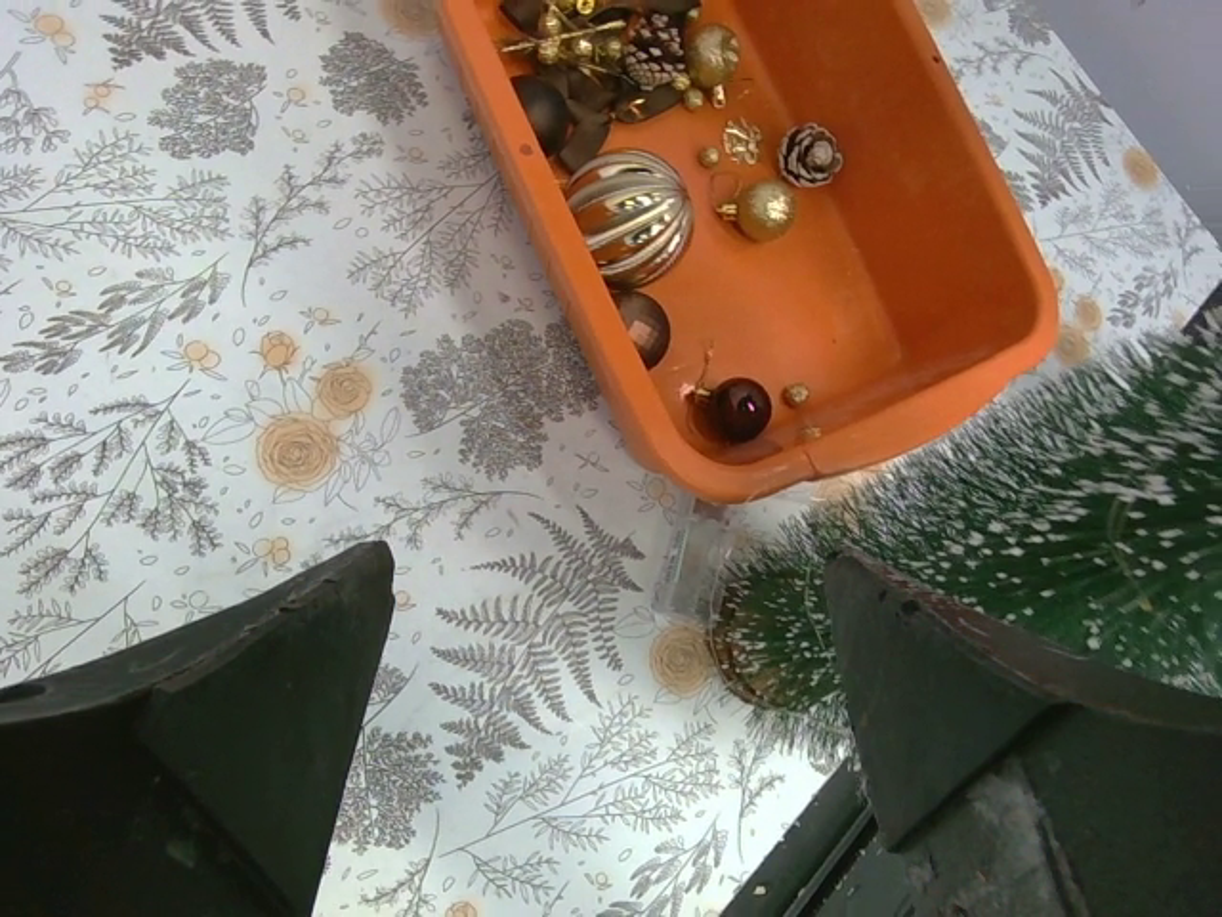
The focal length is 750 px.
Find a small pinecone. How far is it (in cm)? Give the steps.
Pixel: (655, 48)
Edge pixels: (624, 54), (683, 48)
Span in pixels = √((683 − 624)² + (54 − 48)²) = 59 px
True span ≈ 3.9 cm
Distance = focal length × true span / span in pixels = 750 × 3.9 / 59 = 49.6 cm
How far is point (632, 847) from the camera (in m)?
0.393
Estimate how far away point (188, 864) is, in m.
0.078
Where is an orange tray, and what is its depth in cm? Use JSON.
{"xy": [905, 297], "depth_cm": 49.6}
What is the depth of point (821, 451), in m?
0.354
